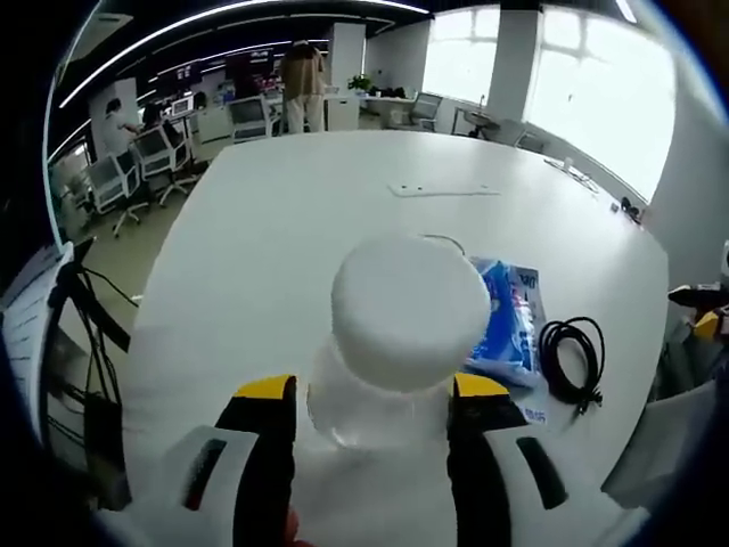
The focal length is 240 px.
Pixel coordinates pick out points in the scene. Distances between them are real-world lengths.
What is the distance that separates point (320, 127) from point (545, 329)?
2.658 meters

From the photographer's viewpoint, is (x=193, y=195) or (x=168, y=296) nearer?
(x=168, y=296)

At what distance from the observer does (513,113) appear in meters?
2.045

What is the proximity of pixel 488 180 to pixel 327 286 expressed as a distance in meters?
0.543

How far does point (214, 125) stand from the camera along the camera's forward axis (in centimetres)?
347.3

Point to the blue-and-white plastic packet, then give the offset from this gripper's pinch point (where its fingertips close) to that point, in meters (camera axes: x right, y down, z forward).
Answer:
(510, 319), offset (0.136, -0.004, 0.076)

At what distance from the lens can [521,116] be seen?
1.968 metres

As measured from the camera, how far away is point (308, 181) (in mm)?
461

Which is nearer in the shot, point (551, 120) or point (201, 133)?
point (551, 120)

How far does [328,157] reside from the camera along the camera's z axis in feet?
1.900

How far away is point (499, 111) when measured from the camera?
221.6 cm

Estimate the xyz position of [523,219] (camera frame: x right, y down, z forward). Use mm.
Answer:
(324, -112, 433)

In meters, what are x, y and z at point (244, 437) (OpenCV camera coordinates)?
(-0.040, 0.052, 0.054)

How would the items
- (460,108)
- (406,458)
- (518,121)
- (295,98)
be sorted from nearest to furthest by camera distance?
(406,458), (295,98), (518,121), (460,108)

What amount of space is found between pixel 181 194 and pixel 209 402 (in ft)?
9.505

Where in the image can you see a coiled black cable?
(573, 359)

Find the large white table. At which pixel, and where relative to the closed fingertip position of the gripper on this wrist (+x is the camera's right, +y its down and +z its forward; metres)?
[285, 228], offset (-0.128, -0.115, 0.216)

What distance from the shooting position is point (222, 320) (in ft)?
0.720

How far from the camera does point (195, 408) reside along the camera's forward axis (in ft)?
0.484

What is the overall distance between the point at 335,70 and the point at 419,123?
3.427 m

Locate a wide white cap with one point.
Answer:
(407, 313)
